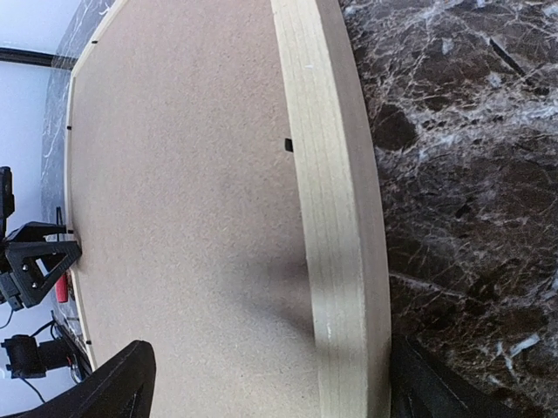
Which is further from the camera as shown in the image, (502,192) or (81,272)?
(81,272)

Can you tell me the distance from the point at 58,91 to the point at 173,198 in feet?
1.802

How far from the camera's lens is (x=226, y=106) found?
0.141 m

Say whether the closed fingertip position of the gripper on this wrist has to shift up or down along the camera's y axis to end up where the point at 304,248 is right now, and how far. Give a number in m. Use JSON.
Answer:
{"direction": "up", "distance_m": 0.037}

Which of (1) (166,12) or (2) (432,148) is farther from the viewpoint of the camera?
(1) (166,12)

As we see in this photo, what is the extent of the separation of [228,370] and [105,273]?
175 millimetres

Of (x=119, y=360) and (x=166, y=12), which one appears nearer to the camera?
(x=119, y=360)

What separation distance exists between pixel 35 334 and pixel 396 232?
90.1 cm

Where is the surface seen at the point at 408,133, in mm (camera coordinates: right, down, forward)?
(47, -26, 93)

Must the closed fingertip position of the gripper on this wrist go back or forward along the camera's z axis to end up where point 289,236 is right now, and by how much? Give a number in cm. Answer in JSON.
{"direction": "forward", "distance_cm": 2.6}

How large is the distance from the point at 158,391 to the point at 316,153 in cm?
22.3

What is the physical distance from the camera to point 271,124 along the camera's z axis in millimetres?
124

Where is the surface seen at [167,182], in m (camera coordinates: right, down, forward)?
(-0.062, -0.016, 0.174)

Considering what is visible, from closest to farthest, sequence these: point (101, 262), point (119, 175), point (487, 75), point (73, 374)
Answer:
point (487, 75) < point (119, 175) < point (101, 262) < point (73, 374)

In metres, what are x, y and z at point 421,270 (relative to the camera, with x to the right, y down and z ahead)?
(0.051, 0.021, 0.091)

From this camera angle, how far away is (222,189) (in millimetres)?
143

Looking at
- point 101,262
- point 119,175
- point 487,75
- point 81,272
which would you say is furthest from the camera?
point 81,272

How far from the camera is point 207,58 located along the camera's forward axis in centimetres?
15.0

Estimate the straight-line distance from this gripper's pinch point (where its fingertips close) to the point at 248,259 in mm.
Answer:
51

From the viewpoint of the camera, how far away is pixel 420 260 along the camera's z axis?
0.300 ft

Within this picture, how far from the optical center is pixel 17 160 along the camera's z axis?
0.591 metres

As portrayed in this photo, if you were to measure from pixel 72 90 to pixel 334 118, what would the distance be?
43.0 cm

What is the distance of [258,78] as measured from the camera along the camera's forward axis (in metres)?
0.128

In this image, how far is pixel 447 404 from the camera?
55mm

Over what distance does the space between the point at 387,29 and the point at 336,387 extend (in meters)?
0.133

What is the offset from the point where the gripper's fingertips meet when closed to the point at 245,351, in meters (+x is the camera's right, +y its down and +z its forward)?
(-0.013, 0.018, 0.043)

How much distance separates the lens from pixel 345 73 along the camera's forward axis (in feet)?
0.320
